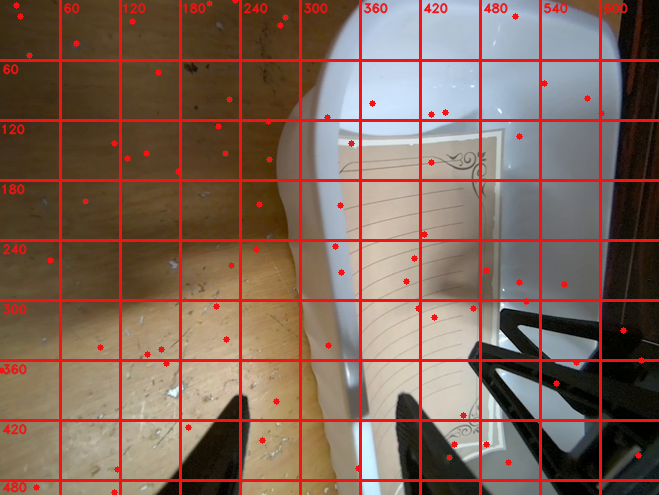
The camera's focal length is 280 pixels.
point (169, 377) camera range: 5 in
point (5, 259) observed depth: 4 in
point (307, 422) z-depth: 7 in
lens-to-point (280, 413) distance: 6 in
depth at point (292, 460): 7 in
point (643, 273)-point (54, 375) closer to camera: Point (54, 375)
